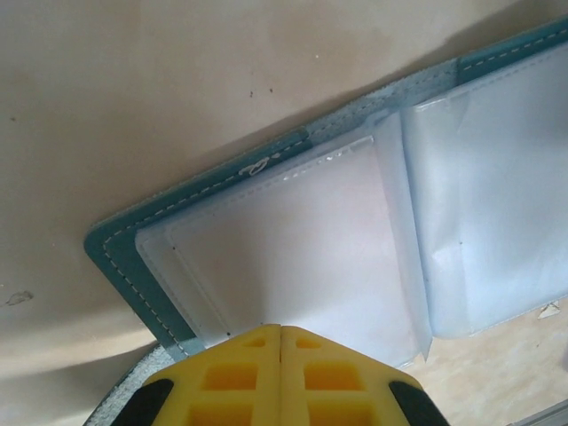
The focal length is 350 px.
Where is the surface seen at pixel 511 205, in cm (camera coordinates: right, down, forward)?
(7.0, -0.3, 10.4)

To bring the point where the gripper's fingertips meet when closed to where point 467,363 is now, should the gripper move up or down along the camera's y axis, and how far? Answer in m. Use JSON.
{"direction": "down", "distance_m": 0.037}

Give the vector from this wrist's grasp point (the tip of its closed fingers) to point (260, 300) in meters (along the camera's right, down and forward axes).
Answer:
(-0.006, -0.011, 0.003)

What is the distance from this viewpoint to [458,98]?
86 millimetres

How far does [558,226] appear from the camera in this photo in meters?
0.112

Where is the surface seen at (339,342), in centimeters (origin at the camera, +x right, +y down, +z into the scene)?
(2.0, 4.1, 11.4)

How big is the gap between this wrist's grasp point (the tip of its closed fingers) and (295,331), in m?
0.010

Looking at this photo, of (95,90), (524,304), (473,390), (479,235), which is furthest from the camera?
(473,390)

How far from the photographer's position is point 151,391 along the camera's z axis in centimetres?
6.1

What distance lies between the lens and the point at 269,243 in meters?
0.090

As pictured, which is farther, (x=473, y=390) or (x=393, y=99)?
(x=473, y=390)

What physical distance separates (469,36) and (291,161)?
0.192ft

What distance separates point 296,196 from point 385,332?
0.212 ft

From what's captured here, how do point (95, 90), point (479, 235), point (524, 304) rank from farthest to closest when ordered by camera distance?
point (524, 304)
point (479, 235)
point (95, 90)

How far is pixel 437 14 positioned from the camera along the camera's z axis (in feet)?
0.279

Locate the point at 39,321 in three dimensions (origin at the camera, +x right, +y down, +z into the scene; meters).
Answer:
(-0.060, 0.026, 0.086)

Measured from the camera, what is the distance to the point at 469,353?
0.536 feet

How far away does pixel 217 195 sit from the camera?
0.082m

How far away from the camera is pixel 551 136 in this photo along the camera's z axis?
0.094m

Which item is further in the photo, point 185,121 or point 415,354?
point 415,354

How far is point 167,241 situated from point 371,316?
0.070 meters

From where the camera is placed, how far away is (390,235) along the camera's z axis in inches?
3.93

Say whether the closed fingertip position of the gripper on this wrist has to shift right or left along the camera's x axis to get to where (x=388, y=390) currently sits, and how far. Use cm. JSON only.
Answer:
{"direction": "right", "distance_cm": 1.9}

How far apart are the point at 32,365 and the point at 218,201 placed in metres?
0.067

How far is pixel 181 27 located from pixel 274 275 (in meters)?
0.062

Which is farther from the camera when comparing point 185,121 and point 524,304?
point 524,304
